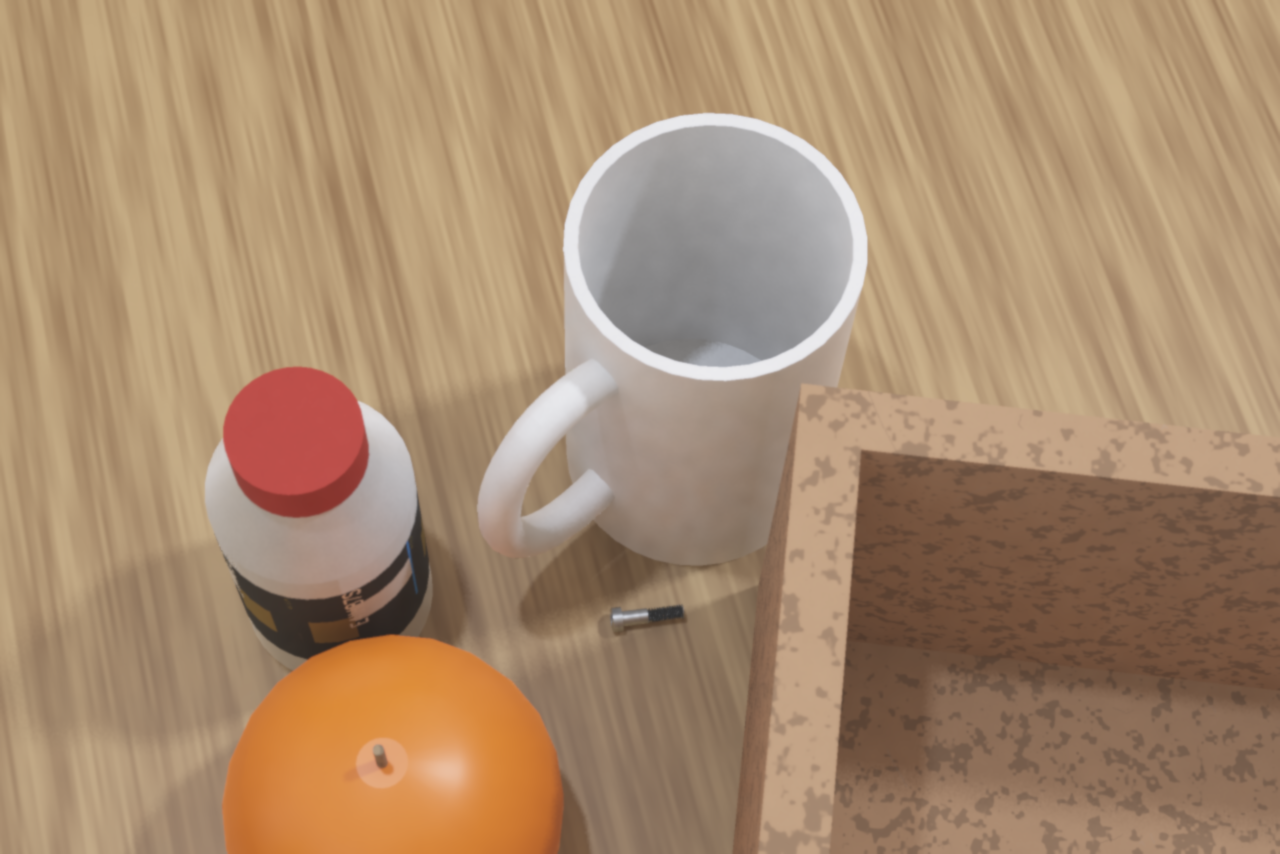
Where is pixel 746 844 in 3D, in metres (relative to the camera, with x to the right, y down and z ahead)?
(0.023, 0.088, 0.468)

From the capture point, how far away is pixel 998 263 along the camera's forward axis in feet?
1.99

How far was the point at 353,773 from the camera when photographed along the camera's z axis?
47.1cm

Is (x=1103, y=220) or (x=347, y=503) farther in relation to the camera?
(x=1103, y=220)

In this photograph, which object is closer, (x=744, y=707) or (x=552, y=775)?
(x=552, y=775)

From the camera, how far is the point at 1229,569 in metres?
0.49

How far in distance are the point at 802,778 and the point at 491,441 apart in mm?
184

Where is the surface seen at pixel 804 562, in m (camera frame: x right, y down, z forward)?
(0.033, 0.027, 0.440)

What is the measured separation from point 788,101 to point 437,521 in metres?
0.16

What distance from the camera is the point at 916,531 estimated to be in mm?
487

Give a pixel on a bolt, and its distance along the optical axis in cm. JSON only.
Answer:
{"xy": [643, 616], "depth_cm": 55.6}

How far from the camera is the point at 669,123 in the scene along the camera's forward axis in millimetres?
493

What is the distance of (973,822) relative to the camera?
1.767 ft

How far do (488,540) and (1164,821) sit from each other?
0.591ft

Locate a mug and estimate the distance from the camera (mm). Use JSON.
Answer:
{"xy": [698, 289], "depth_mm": 564}

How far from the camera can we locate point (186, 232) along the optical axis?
60.4 cm

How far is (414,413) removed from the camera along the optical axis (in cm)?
58.3

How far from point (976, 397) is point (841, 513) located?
0.508ft
